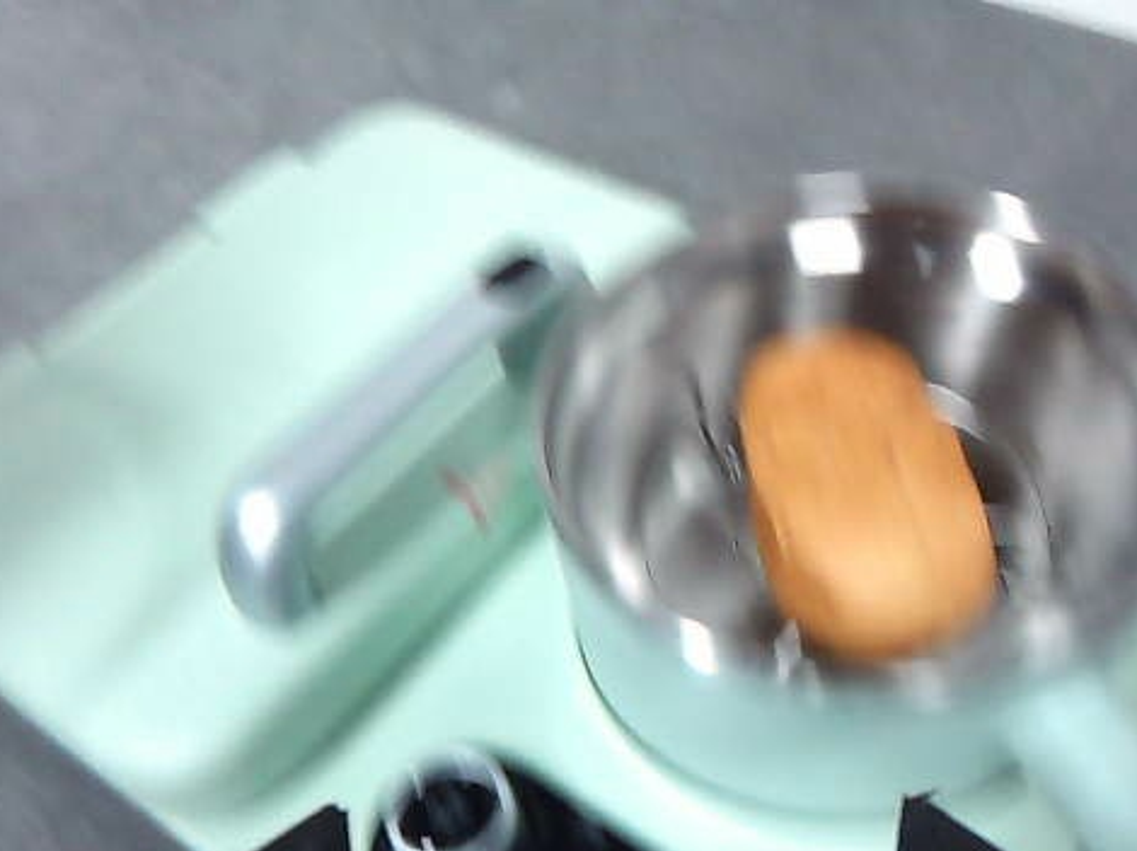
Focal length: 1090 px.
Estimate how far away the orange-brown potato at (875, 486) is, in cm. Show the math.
Physical span: about 4.9 cm
Edge pixels: (756, 521), (965, 461)
Apparent span = sqrt((965 - 756)^2 + (521 - 461)^2) = 217 px
Depth = focal length * physical span / apparent span = 1090 * 4.9 / 217 = 24.6 cm
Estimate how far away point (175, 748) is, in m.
0.279
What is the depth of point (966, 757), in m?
0.246
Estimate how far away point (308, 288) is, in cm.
37.1
